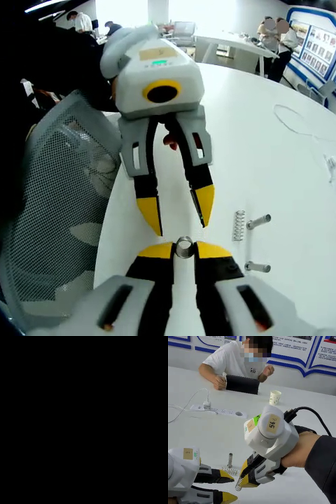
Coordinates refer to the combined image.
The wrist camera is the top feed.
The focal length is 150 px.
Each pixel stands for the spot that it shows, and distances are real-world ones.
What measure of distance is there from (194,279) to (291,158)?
1.157 ft

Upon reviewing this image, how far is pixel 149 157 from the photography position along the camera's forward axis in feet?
0.484

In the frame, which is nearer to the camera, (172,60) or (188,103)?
(172,60)

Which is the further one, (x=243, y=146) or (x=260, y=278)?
(x=243, y=146)

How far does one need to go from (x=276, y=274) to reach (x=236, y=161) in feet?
0.795

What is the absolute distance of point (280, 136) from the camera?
314mm

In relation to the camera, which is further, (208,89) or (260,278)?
(208,89)

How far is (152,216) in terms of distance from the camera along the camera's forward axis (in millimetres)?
142

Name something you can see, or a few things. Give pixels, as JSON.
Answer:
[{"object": "mesh chair", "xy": [64, 210]}]

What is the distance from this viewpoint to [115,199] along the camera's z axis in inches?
9.96

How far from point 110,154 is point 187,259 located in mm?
249

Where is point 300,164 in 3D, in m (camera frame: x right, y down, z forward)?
(0.339, -0.014, 0.266)

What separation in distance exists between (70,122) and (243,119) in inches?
15.79

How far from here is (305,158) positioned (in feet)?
0.901

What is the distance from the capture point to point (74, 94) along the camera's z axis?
0.195 metres

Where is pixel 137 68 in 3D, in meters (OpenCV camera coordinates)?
(-0.021, -0.064, 0.078)

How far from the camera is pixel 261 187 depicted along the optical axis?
245mm

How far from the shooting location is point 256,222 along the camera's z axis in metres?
0.184
